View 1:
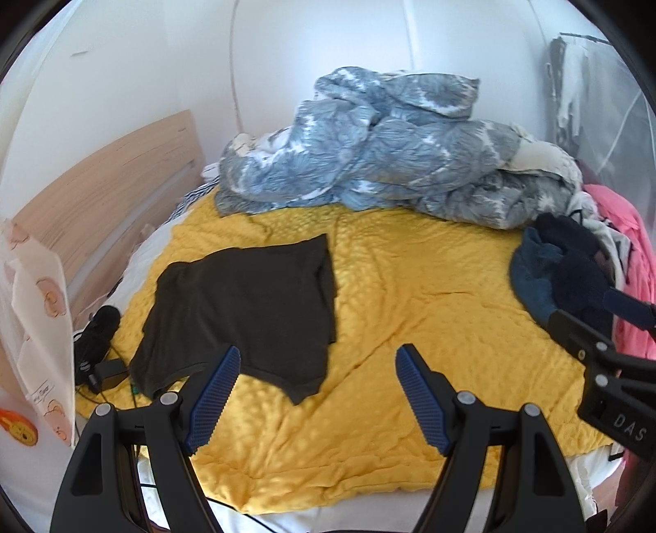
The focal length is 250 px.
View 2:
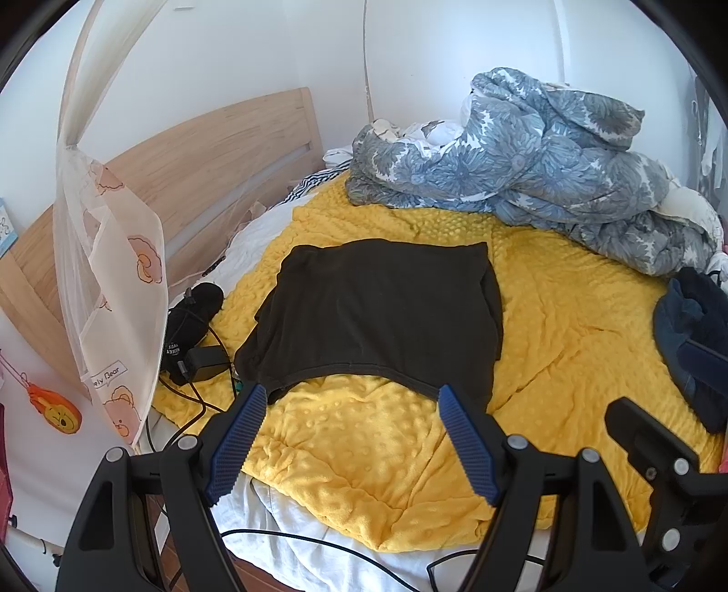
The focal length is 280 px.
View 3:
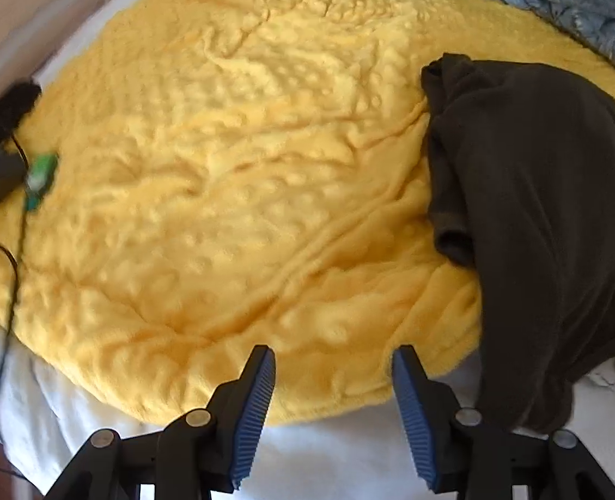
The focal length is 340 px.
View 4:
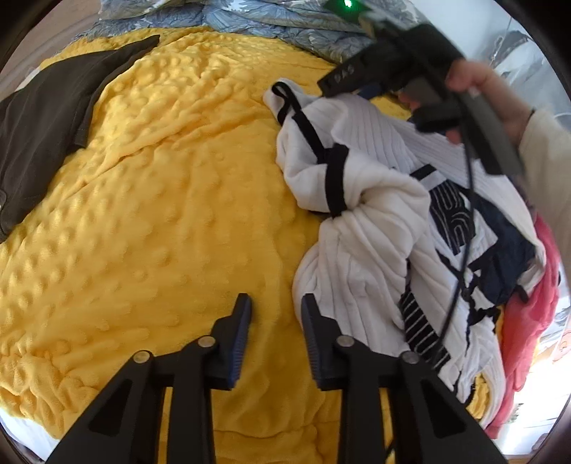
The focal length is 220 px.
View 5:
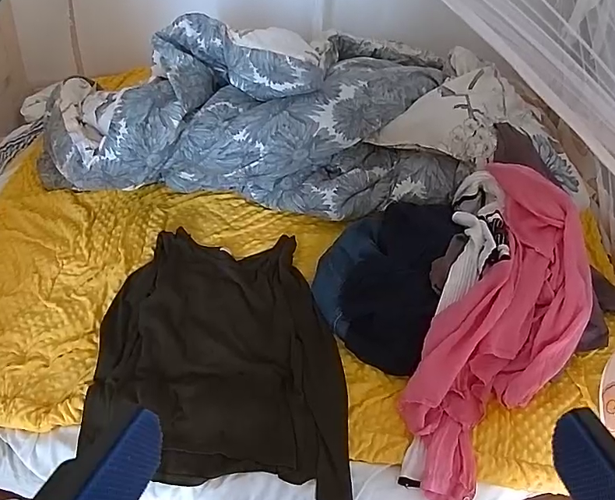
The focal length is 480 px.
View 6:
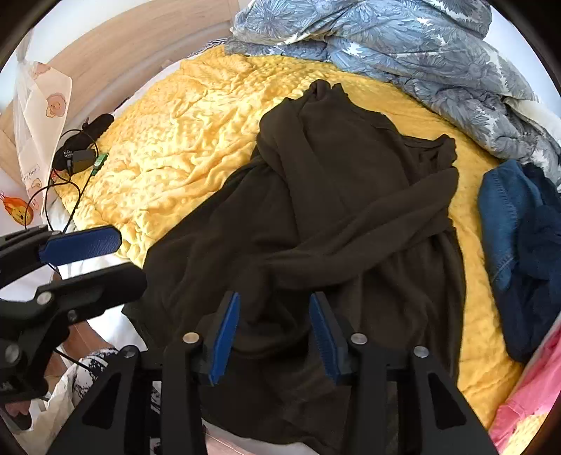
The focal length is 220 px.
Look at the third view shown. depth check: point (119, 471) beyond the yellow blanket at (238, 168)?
nope

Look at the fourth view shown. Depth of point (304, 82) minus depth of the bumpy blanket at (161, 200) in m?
~0.121 meters

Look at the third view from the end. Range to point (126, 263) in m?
~0.108 meters

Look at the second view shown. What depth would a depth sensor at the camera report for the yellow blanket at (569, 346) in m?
~0.324 meters

